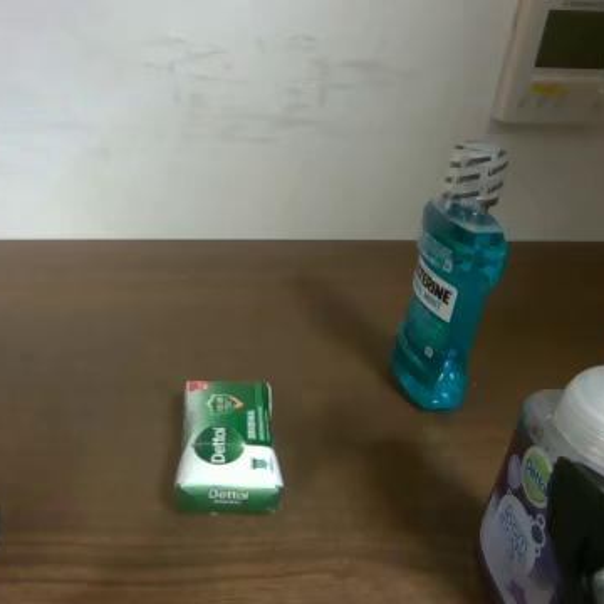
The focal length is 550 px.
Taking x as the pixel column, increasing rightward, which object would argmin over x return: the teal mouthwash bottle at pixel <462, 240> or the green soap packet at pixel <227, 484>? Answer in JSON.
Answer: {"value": "the green soap packet"}
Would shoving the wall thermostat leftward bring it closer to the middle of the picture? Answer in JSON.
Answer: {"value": "yes"}
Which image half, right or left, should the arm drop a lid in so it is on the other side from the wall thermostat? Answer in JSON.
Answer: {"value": "left"}
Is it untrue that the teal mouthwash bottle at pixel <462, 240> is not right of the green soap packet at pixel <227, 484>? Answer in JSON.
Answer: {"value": "yes"}
